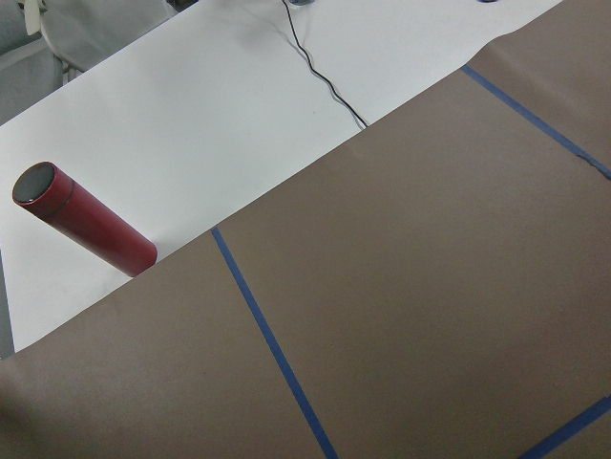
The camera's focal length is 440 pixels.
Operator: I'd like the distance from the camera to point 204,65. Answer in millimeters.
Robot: Its depth is about 930mm.
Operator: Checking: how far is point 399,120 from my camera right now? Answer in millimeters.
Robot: I'd say 587mm.
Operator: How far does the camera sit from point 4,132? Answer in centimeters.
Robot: Its depth is about 101.5cm.
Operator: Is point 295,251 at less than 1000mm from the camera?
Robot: yes
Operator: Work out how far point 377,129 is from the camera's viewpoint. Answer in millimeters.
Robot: About 590mm from the camera.
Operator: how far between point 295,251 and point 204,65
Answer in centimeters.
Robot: Roughly 57.7cm in a straight line.
